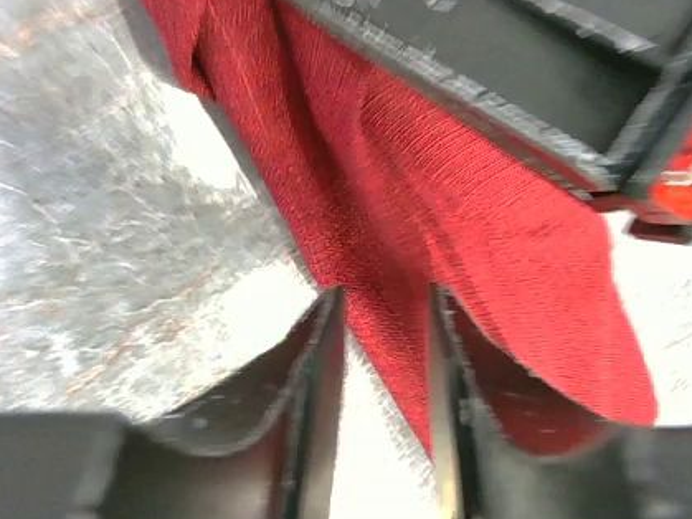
Q1. How distant is the spot at pixel (483,220) from the spot at pixel (568,93) (inches)? Just the number.
A1. 2.7

Q2. Determine whether the spot at pixel (568,93) or the spot at pixel (170,498) is closer to the camera.
A2. spot at pixel (170,498)

Q3. The spot at pixel (265,250) farther than the spot at pixel (661,104) by (inches)? Just the number.
A3. 2.6

Q4. Roughly how far is the spot at pixel (265,250) from the spot at pixel (170,498) in the actual scene (inches)? Just the number.
A4. 4.9

Q5. Looking at this photo, what's the depth of the spot at pixel (483,220) (inches)? Just the number.
A5. 7.3

Q6. Report the depth value at the spot at pixel (253,5). Measure in inches. Just the number.
A6. 5.8

Q7. What's the depth to the spot at pixel (127,260) (inches)? Just the number.
A7. 6.1

Q8. I want to know how far the spot at pixel (127,260) is from the spot at pixel (661,104). Measure in inches. Just the number.
A8. 4.7

